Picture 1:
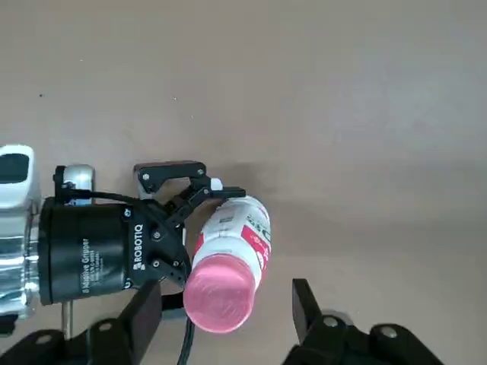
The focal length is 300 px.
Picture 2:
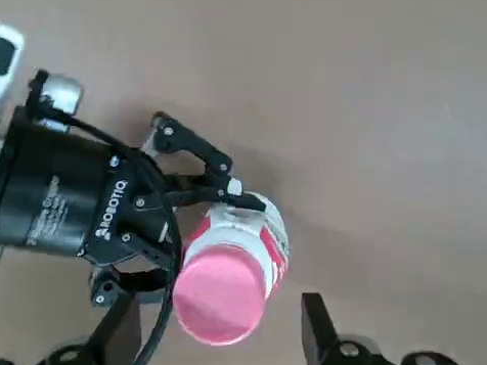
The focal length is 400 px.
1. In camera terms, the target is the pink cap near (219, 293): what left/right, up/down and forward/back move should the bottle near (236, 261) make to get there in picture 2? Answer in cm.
left by 0.7 centimetres, down by 1.3 centimetres and back by 0.3 centimetres
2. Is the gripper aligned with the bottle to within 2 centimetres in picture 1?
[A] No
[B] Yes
[B] Yes
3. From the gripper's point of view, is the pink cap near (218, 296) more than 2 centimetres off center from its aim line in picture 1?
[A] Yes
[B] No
[B] No
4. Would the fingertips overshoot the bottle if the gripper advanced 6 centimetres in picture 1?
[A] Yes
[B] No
[A] Yes
